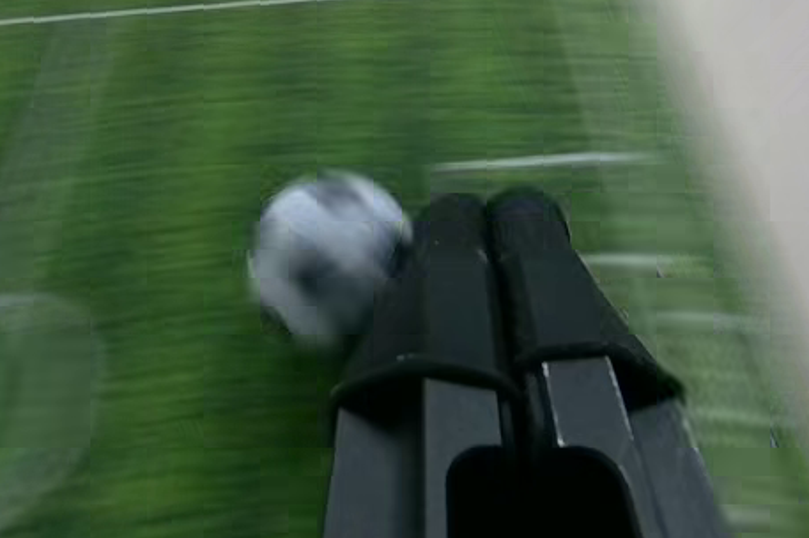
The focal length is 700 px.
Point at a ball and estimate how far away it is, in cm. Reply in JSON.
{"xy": [328, 253], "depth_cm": 9.6}
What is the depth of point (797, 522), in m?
0.097
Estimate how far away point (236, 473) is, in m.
0.097
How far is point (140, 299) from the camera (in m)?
0.115
